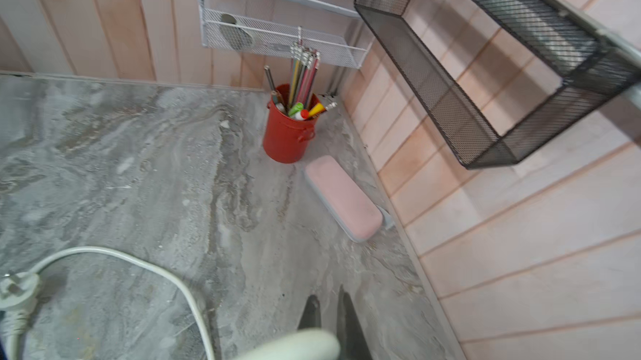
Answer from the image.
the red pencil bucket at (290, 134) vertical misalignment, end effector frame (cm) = 5.4 down
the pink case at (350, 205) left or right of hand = right
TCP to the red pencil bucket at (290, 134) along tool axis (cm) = 35.6
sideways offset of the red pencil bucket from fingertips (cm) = 7.6 to the left
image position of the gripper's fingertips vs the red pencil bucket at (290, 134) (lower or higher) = lower
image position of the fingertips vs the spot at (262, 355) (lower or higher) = higher
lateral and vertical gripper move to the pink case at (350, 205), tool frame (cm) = 3.3 to the right, then 16.7 down
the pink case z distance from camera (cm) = 44.9
